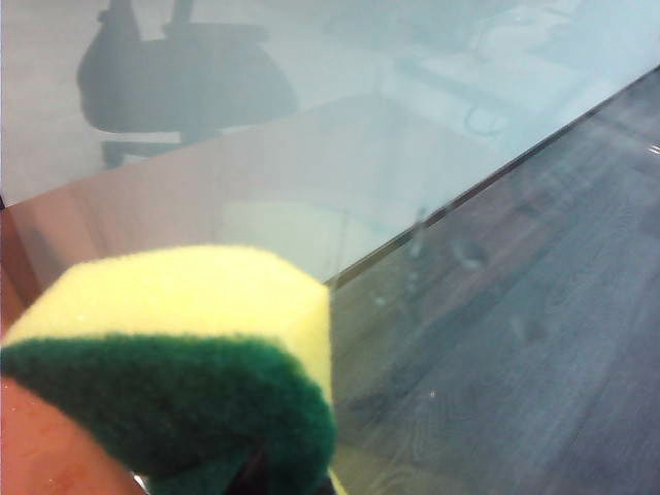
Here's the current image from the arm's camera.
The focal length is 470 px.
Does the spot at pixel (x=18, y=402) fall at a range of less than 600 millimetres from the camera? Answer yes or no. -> Yes
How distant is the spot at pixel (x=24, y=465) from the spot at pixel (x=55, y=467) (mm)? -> 16 millimetres
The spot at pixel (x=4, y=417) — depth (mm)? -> 262 millimetres
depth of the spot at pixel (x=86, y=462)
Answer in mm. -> 251 millimetres
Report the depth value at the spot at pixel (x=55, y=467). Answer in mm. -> 246 millimetres
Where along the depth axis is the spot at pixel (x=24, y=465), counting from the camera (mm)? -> 244 millimetres
